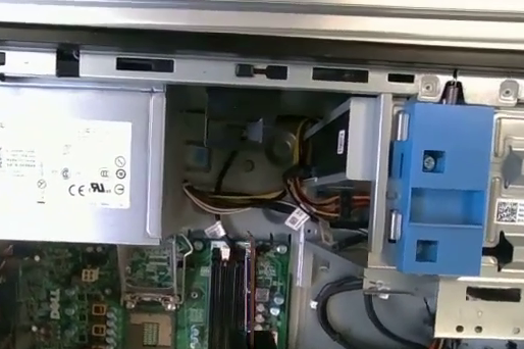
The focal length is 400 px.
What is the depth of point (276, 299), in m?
0.344
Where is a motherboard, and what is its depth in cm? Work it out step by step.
Position in the image: (111, 314)
Edges: (28, 336), (287, 321)
Size in the image = sqrt((287 - 28)**2 + (336 - 321)**2) = 259 px
True size ~ 22.6 cm
Distance = focal length * true size / size in the image = 400 * 22.6 / 259 = 34.9 cm
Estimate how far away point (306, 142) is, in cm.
30.1
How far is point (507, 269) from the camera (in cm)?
20.4
